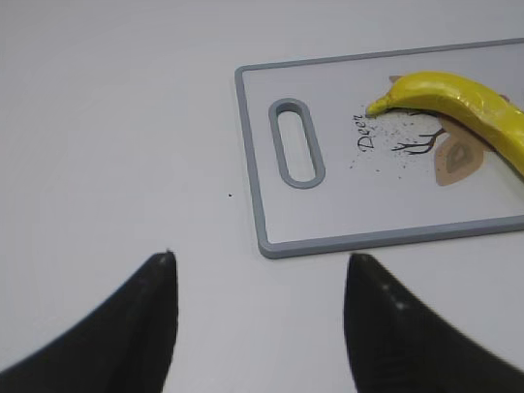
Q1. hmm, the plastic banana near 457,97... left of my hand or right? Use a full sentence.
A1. For alignment with the plastic banana near 457,97, the direction of travel is right.

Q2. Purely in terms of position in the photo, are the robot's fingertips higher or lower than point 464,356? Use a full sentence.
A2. In the photo, the robot's fingertips appear higher than point 464,356.

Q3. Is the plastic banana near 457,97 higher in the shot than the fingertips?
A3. Yes.

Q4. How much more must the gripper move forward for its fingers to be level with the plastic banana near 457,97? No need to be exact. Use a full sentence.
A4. In the gripper's forward direction, the gap from the tips to the plastic banana near 457,97 measures 33 cm.

